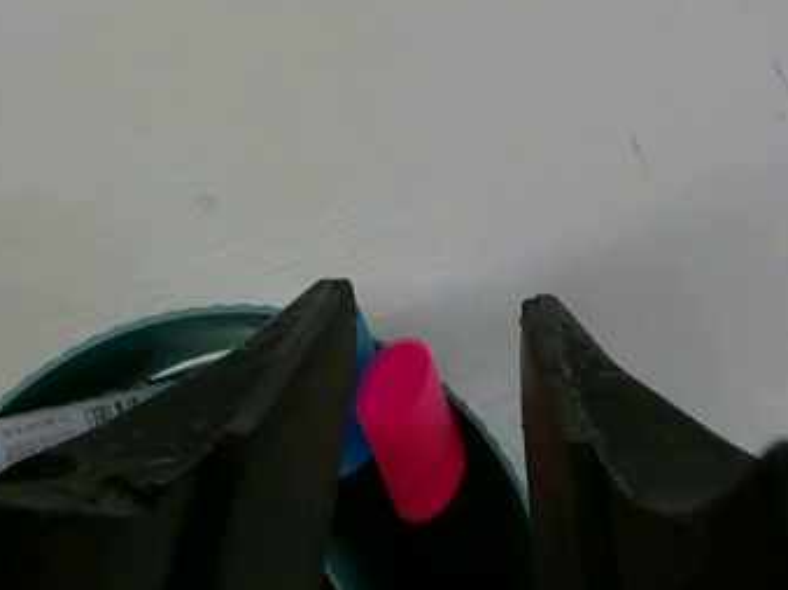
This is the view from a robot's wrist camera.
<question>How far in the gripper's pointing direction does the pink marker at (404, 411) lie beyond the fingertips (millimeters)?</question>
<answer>7 mm.</answer>
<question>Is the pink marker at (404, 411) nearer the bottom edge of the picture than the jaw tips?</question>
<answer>Yes.</answer>
